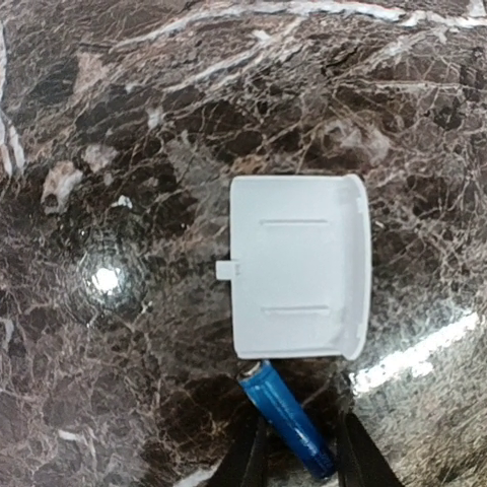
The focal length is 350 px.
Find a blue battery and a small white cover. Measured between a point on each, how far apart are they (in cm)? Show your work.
Blue battery: pixel (261, 383), depth ≈ 8.9 cm
Small white cover: pixel (297, 271), depth ≈ 9.2 cm
Gap across the image ≈ 3.2 cm
Depth gap = 9.2 - 8.9 = 0.3 cm
Distance = sqrt(gap across the image^2 + depth gap^2) = sqrt(3.2^2 + 0.3^2) = 3.2 cm
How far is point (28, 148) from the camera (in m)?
0.08
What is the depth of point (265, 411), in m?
0.09
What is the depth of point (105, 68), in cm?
8.6
